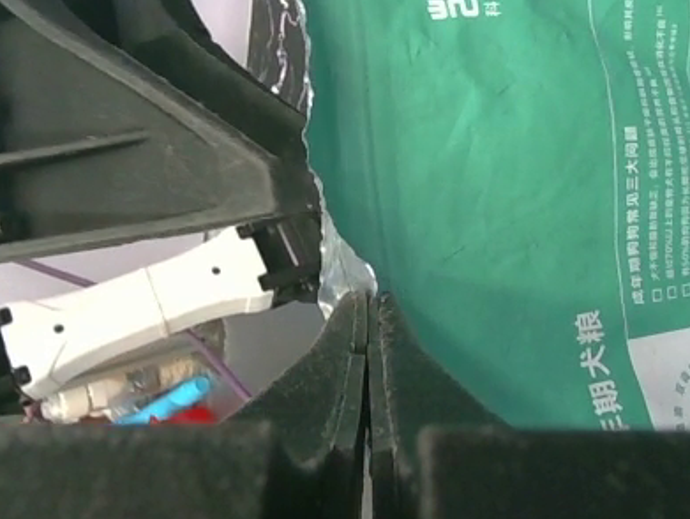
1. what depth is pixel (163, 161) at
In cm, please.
Roughly 15.9 centimeters.
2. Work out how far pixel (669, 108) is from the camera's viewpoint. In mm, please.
Roughly 180 millimeters.
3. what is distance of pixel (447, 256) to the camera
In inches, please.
Roughly 6.2 inches.
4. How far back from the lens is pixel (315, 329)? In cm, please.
Roughly 77.8 centimeters.
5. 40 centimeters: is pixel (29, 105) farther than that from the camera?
No.
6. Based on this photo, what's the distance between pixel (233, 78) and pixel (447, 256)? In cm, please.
Roughly 8.9 centimeters.
